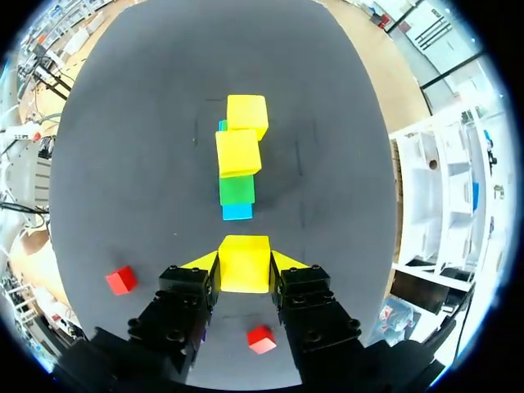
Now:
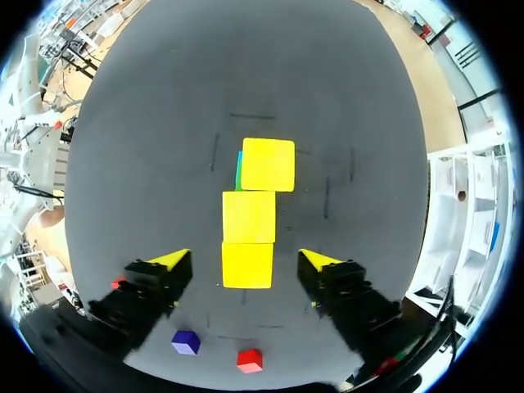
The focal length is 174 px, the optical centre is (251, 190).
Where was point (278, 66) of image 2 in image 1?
[244, 59]
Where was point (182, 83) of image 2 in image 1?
[162, 79]
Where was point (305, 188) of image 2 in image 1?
[278, 150]
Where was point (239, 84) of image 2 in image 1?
[212, 76]
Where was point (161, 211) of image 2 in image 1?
[150, 191]
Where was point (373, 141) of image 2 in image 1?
[331, 110]
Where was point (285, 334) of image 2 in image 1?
hidden
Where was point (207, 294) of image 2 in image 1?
hidden
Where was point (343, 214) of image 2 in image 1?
[316, 170]
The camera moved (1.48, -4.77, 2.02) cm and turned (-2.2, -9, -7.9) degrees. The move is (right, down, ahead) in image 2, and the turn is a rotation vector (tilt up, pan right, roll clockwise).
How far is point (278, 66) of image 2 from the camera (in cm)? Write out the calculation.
Same point in image 1: (244, 59)
Lens distortion: too large to triangulate
Estimated depth ≈ 18.5 cm
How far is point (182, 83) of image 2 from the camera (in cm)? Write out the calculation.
Same point in image 1: (162, 79)
Lens distortion: too large to triangulate
Estimated depth ≈ 19.0 cm
